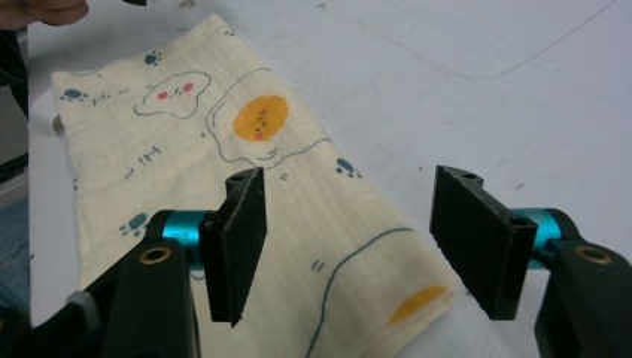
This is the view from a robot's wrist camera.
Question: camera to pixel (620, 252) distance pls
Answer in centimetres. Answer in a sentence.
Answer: Along the camera's viewing axis, pixel (620, 252) is 12.3 centimetres out.

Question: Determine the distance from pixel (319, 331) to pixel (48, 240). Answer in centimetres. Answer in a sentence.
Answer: The straight-line distance between pixel (319, 331) and pixel (48, 240) is 16.5 centimetres.

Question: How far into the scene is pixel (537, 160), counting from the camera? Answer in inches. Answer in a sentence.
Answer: The camera sees pixel (537, 160) at a depth of 6.0 inches.

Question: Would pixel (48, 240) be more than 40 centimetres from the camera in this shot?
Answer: no

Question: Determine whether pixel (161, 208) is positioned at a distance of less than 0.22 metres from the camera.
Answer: yes

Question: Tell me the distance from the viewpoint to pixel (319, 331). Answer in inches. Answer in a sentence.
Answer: Pixel (319, 331) is at a depth of 5.0 inches.

